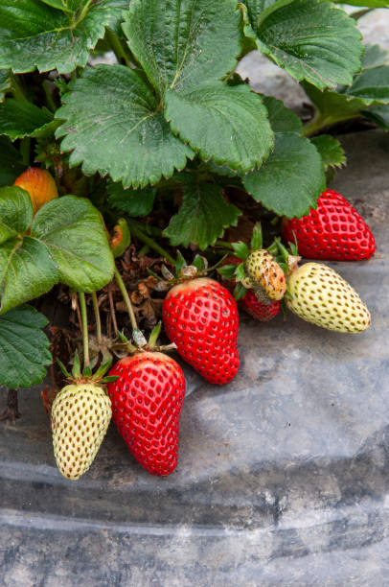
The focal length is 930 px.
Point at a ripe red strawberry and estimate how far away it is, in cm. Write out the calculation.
Pixel: (148, 408)
Edge pixels: (142, 352), (158, 475)
Apparent size = √((158 − 142)² + (475 − 352)²) = 124 px
True size ≈ 5.1 cm
Distance = focal length × true size / apparent size = 930 × 5.1 / 124 = 38.2 cm
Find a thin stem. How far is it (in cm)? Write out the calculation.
Pixel: (84, 328)
Edge pixels: (81, 292), (87, 365)
Apparent size = √((87 − 81)² + (365 − 292)²) = 73 px
True size ≈ 3.2 cm
Distance = focal length × true size / apparent size = 930 × 3.2 / 73 = 40.8 cm
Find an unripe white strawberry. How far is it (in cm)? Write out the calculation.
Pixel: (79, 426)
Edge pixels: (69, 478), (87, 383)
Apparent size = √((87 − 69)² + (478 − 383)²) = 97 px
True size ≈ 3.8 cm
Distance = focal length × true size / apparent size = 930 × 3.8 / 97 = 36.4 cm
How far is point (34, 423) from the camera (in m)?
0.41
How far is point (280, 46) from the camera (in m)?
0.40
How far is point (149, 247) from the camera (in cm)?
44.3
